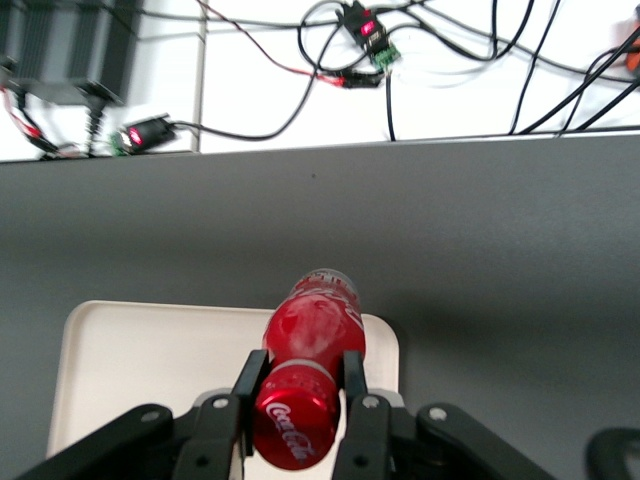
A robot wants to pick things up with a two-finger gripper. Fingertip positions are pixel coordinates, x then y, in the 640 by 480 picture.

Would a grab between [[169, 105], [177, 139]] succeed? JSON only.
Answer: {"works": false, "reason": "misses"}

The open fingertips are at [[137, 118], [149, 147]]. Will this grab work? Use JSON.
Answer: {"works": true}

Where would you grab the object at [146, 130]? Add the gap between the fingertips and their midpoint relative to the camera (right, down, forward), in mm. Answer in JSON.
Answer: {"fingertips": [[139, 117], [145, 150]], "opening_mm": 47, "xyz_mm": [-228, -133, 479]}

